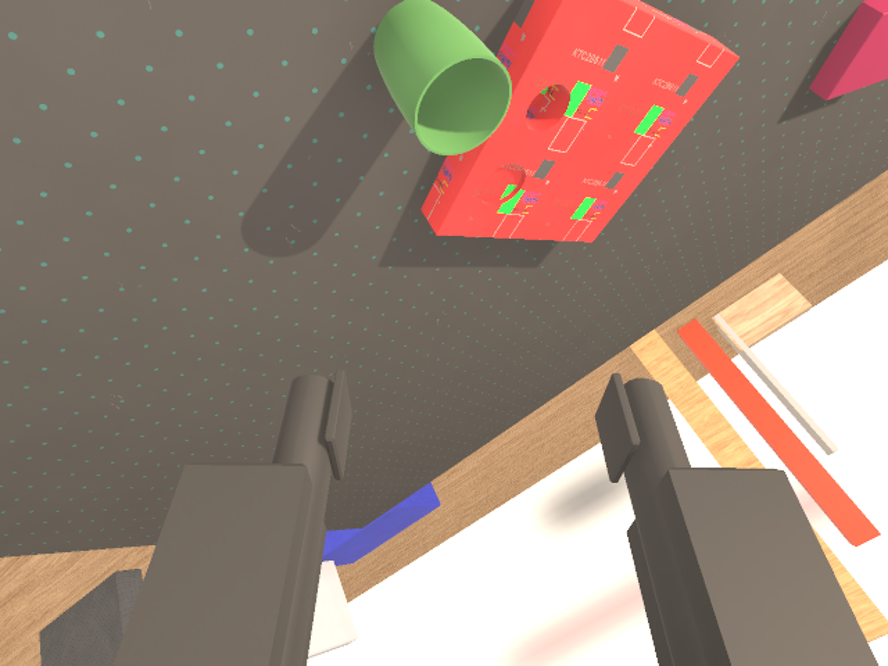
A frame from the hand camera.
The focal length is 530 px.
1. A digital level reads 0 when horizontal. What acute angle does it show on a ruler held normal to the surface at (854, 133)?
~90 degrees.
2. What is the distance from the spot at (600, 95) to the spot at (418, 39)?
~122 mm.
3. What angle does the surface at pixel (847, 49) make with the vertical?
~0 degrees.
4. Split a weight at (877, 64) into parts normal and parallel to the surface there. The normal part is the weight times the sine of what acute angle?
~90 degrees.
